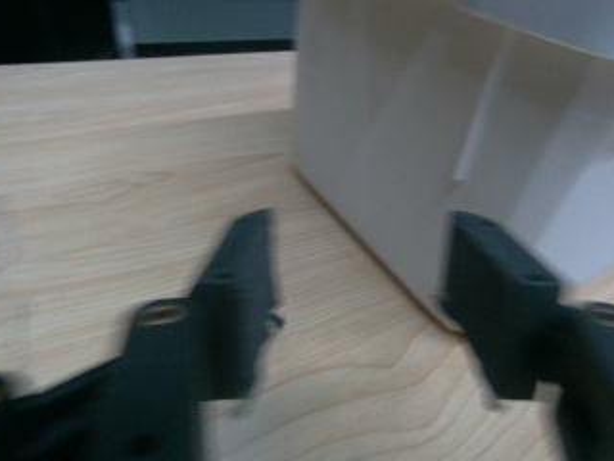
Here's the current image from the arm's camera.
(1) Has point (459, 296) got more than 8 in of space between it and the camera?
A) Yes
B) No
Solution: B
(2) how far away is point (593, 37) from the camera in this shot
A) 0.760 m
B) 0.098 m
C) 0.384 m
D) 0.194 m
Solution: B
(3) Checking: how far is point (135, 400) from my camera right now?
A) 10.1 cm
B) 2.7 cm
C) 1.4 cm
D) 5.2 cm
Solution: D
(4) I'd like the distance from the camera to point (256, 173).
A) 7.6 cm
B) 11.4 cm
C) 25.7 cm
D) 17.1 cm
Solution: C
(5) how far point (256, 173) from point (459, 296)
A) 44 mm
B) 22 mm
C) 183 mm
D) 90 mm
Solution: C
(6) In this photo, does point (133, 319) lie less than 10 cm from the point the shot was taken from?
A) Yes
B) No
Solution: A
